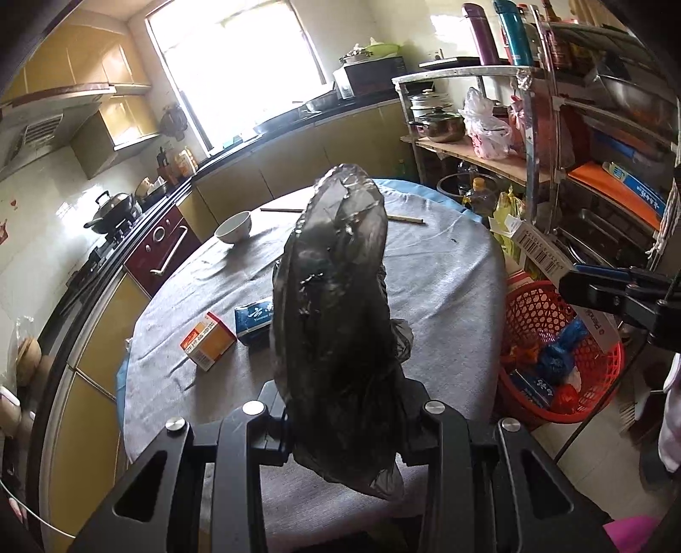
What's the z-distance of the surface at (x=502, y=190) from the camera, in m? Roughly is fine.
0.77 metres.

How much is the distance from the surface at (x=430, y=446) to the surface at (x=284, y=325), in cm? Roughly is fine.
6 centimetres.

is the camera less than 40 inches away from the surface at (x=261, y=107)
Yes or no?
No.

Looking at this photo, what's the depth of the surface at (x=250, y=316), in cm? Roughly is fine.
37 centimetres.

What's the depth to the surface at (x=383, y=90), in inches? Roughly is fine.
55 inches.

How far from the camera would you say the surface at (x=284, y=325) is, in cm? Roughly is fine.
8 centimetres.

